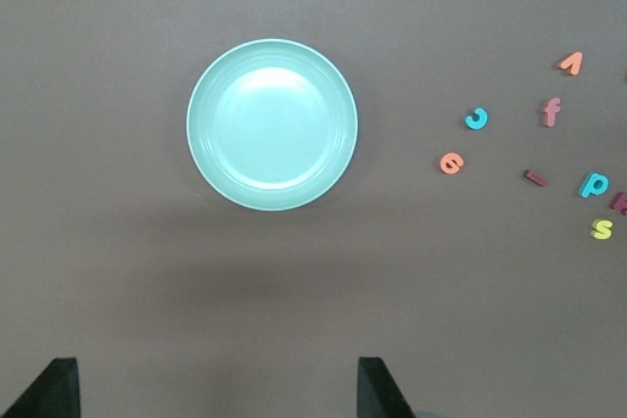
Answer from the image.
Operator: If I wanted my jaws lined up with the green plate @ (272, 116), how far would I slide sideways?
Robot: Right: 3.6 cm
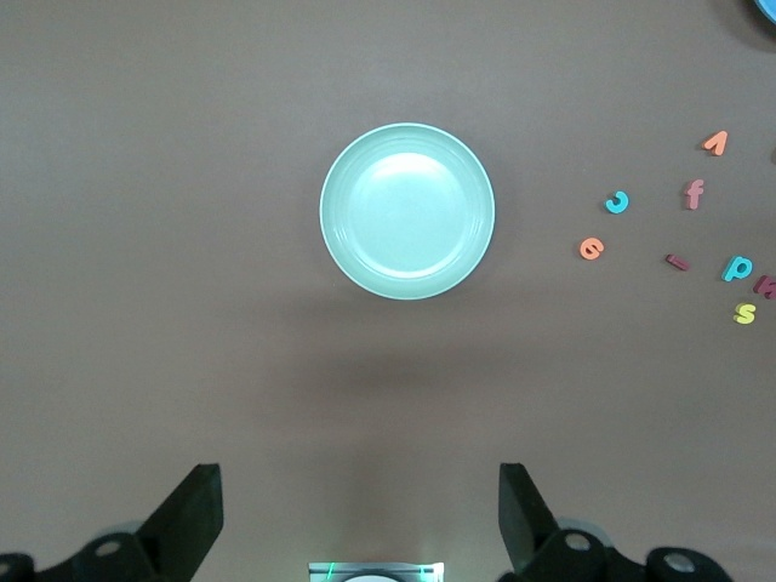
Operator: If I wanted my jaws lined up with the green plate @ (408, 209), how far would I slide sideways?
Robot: Right: 2.9 cm
